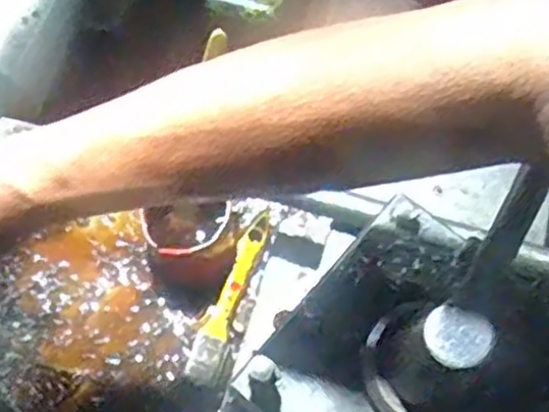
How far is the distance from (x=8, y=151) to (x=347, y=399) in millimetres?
201

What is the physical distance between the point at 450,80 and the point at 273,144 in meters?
0.07

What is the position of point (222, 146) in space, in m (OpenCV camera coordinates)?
(-0.020, -0.023, 0.283)

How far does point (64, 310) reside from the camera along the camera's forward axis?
539 millimetres

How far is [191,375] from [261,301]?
2.80 inches

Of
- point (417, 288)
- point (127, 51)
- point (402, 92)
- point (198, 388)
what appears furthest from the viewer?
point (127, 51)

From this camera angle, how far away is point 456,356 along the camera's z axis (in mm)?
296

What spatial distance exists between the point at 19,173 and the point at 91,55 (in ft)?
0.79

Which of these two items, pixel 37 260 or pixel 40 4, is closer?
pixel 40 4

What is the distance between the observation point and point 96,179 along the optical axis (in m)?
0.32

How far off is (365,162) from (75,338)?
323 millimetres

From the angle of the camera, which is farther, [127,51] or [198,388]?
[127,51]

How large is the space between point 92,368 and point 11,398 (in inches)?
2.20

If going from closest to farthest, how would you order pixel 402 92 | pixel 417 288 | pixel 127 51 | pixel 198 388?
pixel 402 92 < pixel 417 288 < pixel 198 388 < pixel 127 51

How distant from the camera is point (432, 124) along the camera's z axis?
0.26 metres

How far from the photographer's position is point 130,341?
0.53 meters

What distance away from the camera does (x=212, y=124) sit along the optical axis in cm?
28.1

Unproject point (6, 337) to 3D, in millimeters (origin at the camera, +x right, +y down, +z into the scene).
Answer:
(-192, 94, 531)

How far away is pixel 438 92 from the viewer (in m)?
0.24

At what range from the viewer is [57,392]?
1.683ft

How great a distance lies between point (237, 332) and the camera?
52.2 centimetres

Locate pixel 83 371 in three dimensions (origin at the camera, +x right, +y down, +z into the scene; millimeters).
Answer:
(-134, 116, 519)

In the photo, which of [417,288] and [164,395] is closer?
[417,288]
